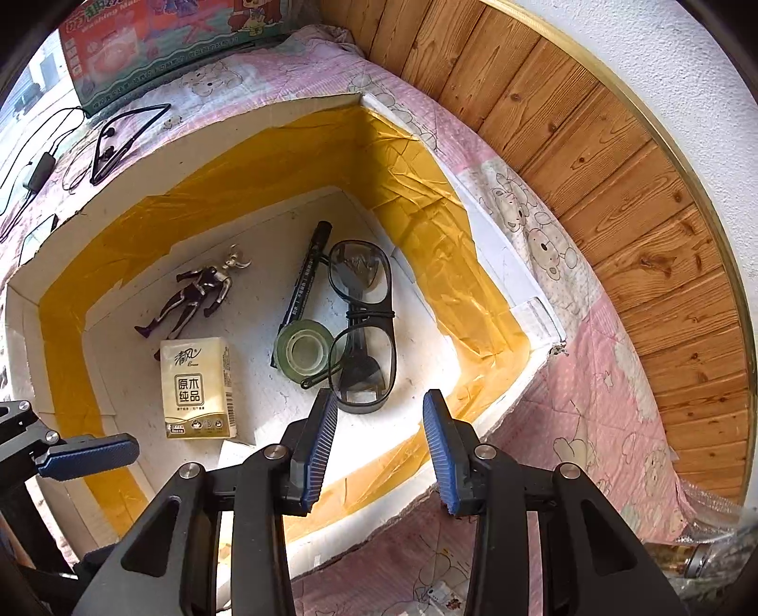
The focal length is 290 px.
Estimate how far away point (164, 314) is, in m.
0.193
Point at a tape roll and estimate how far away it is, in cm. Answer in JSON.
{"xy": [303, 343], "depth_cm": 20.9}
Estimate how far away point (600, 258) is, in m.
0.330
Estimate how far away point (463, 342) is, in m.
0.232
